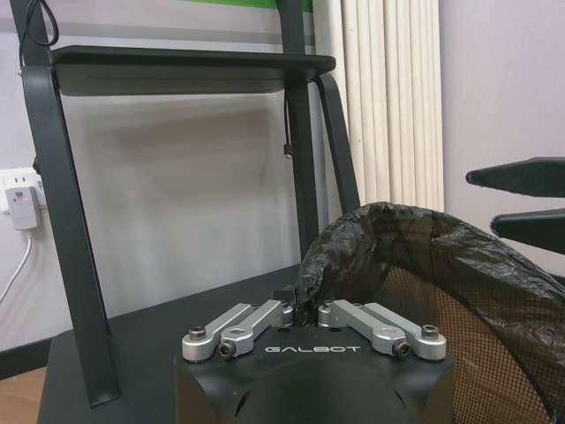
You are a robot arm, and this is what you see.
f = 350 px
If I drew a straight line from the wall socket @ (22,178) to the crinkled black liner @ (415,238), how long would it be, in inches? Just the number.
30.1

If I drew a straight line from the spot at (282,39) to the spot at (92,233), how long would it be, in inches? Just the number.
24.8

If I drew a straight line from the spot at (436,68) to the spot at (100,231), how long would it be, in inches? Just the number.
38.8

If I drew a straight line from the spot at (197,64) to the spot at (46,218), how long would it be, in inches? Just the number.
18.6

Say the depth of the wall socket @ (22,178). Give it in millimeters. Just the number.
696

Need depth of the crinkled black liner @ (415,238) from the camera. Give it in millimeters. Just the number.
279

